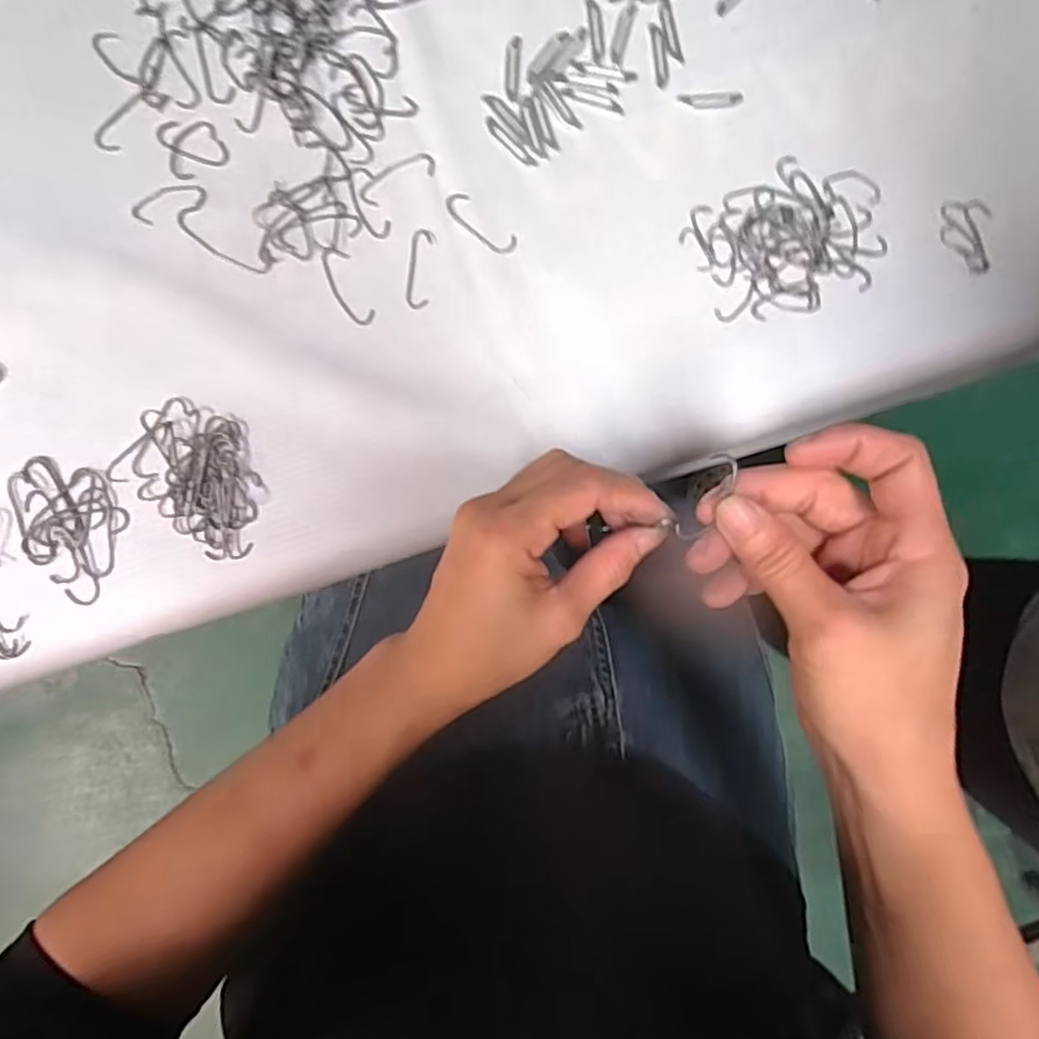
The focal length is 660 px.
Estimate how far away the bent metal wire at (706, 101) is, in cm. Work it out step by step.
Opposite edges: (678, 101), (743, 98)
Real size ≈ 3.4 cm
Apparent size = √((743 − 678)² + (101 − 98)²) = 65 px
Distance from the camera = focal length × real size / apparent size = 660 × 3.4 / 65 = 34.5 cm
